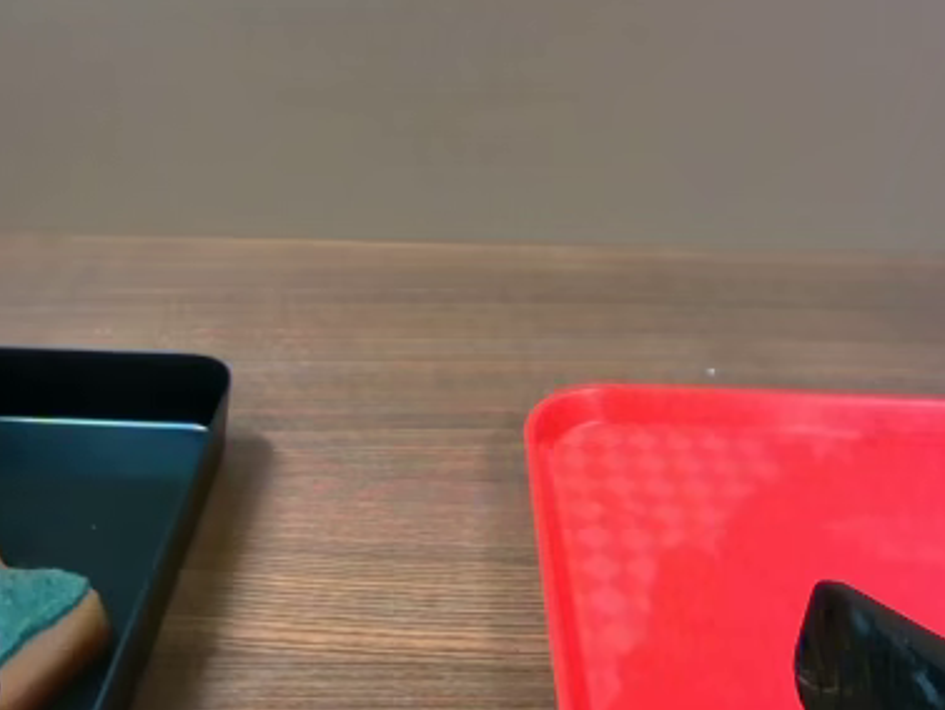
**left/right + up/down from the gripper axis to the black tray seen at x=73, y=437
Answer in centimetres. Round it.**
It's 16 cm left and 14 cm down in the gripper's frame.

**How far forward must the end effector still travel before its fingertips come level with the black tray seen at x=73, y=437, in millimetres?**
I'd say 263 mm.

